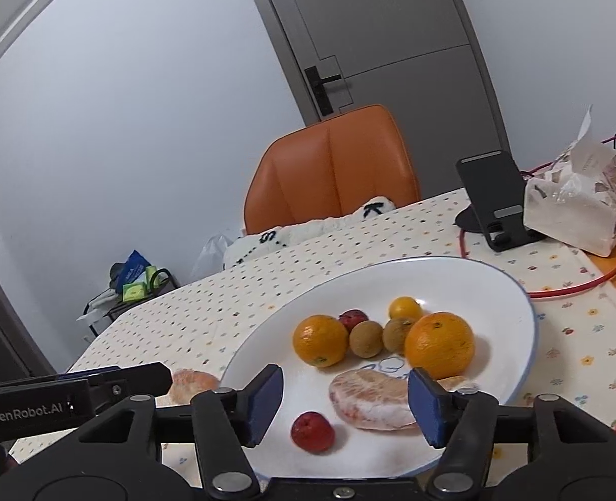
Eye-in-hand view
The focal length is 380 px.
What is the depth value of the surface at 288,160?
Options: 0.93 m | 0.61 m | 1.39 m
0.93 m
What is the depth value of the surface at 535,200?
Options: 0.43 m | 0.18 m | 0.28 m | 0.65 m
0.28 m
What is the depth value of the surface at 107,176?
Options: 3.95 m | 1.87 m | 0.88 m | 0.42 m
1.87 m
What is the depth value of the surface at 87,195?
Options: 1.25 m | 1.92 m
1.92 m
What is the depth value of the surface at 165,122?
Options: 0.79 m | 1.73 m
1.73 m
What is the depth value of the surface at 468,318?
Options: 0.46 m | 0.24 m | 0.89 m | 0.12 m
0.24 m
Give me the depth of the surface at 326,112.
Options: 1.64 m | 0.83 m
1.64 m
